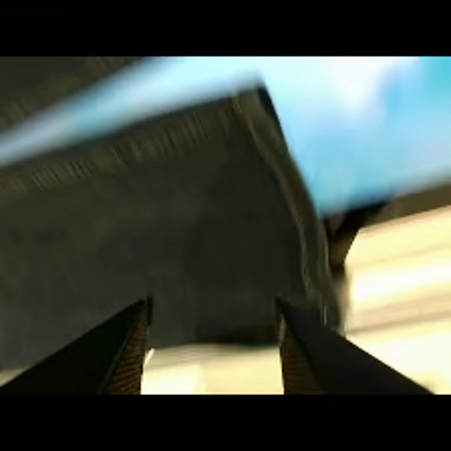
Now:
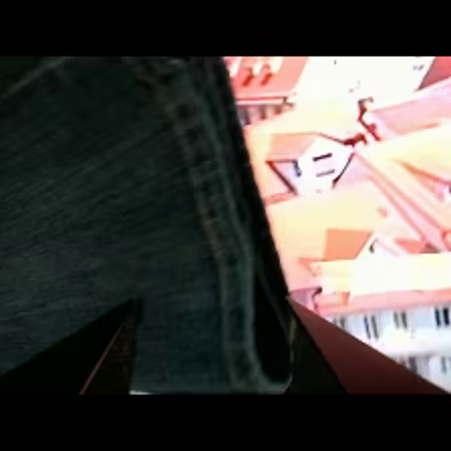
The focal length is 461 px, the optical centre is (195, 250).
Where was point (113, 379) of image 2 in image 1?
on the gripper
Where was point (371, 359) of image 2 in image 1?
on the gripper
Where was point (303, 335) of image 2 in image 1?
on the gripper
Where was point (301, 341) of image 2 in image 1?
on the gripper
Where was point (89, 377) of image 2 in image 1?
on the gripper
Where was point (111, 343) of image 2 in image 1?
on the gripper
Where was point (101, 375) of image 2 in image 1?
on the gripper
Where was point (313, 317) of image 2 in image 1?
on the gripper
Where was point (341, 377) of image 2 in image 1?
on the gripper
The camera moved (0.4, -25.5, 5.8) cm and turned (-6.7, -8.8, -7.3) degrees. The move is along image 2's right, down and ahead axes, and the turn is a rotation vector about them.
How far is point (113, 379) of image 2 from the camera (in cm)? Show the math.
Same point in image 1: it moves with the camera, so can't triangulate
Depth ≈ 13.6 cm
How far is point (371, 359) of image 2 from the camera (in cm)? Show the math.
Same point in image 1: it moves with the camera, so can't triangulate
Depth ≈ 11.7 cm
